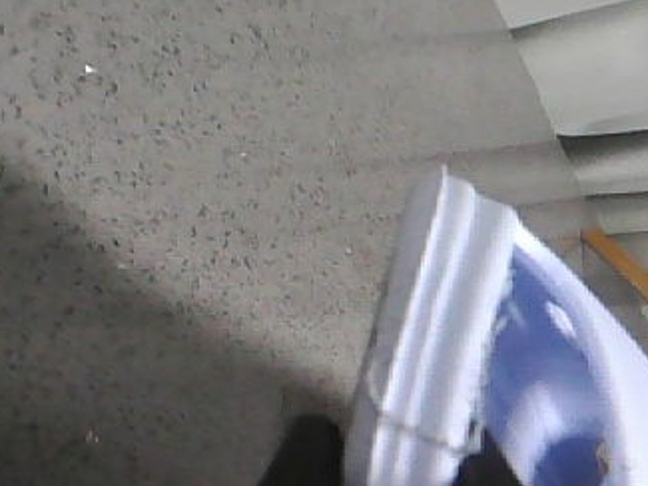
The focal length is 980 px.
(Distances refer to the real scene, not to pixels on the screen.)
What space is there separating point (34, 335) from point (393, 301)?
19.6cm

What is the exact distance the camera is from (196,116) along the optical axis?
357 mm

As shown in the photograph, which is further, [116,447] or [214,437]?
[214,437]

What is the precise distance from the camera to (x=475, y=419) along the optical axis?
0.100 m

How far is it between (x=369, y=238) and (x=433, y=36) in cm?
17.3

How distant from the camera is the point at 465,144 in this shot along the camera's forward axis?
0.645 metres

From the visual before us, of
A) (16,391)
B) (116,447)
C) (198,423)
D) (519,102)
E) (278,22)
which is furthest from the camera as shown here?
(519,102)

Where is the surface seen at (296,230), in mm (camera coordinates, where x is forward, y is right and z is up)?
(422, -12, 6)

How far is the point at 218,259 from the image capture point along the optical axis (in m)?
0.365

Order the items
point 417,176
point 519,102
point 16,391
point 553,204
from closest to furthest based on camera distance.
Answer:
1. point 16,391
2. point 417,176
3. point 519,102
4. point 553,204

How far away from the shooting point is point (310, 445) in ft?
0.341

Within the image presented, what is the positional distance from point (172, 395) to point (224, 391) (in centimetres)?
3.3

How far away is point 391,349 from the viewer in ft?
0.327

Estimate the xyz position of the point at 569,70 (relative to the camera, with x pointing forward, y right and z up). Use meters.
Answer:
(0.809, 0.206, 0.145)

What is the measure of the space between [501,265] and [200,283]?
9.99 inches

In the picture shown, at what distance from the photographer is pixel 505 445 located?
16.0 cm

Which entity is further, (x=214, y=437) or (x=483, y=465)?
(x=214, y=437)

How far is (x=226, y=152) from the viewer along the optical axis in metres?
0.375

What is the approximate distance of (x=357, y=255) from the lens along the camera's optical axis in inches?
18.79

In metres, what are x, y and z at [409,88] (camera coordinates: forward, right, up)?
(0.557, 0.049, 0.088)

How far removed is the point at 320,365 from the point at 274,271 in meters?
0.056

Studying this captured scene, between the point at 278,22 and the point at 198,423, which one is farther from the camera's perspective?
the point at 278,22
